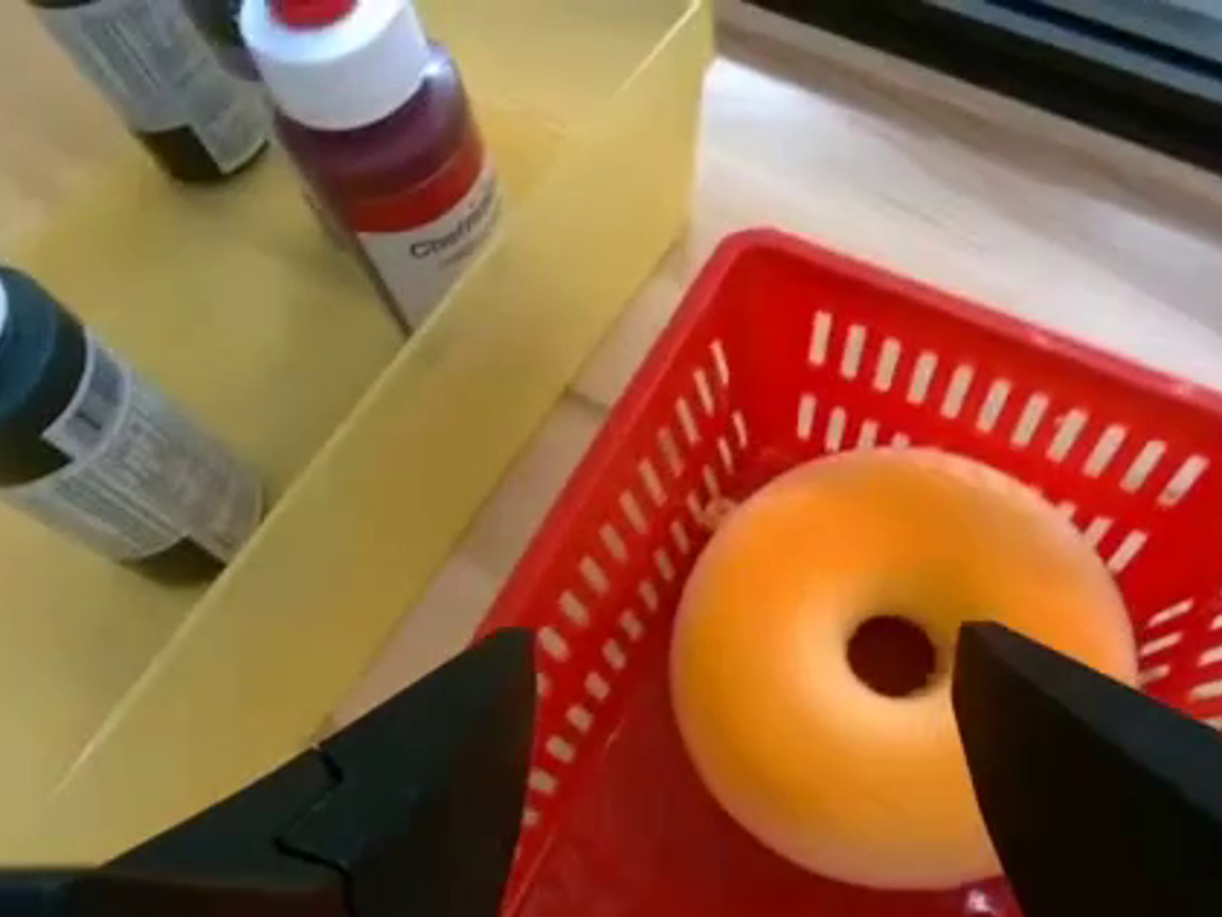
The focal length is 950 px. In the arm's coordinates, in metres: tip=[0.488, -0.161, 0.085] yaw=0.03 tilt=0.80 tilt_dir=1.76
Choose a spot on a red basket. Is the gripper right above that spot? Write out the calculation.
Red basket: at (1206, 625)
Going straight down, the gripper lands at: (796, 763)
Error right in the image: about 0.073 m
Error up in the image: about 0.022 m
Image right, in the arm's axes = (cos(yaw), sin(yaw)) = (cos(0.03), sin(0.03)) = (1.000, 0.030)
Image up, in the arm's axes = (-sin(yaw), cos(yaw)) = (-0.030, 1.000)
Move = error right * image right + error up * image up = 0.073 * (1.000, 0.030) + 0.022 * (-0.030, 1.000) = (0.072, 0.024) m
Target = tip + move = (0.488, -0.161) + (0.072, 0.024) = (0.560, -0.137) m
Length of the move = sqrt(0.072^2 + 0.024^2) = 0.076 m
Lined up (within 0.02 m)? 0.076 >= 0.02, so no
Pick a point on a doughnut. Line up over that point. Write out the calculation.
Doughnut: at (904, 695)
Going straight down, the gripper lands at: (796, 763)
Error right in the image: about 0.020 m
Error up in the image: about 0.014 m
Image right, in the arm's axes = (cos(yaw), sin(yaw)) = (cos(0.03), sin(0.03)) = (1.000, 0.030)
Image up, in the arm's axes = (-sin(yaw), cos(yaw)) = (-0.030, 1.000)
Move = error right * image right + error up * image up = 0.020 * (1.000, 0.030) + 0.014 * (-0.030, 1.000) = (0.020, 0.015) m
Target = tip + move = (0.488, -0.161) + (0.020, 0.015) = (0.508, -0.146) m
Length of the move = sqrt(0.020^2 + 0.015^2) = 0.025 m
Already lined up (within 0.02 m)? 0.025 >= 0.02, so no
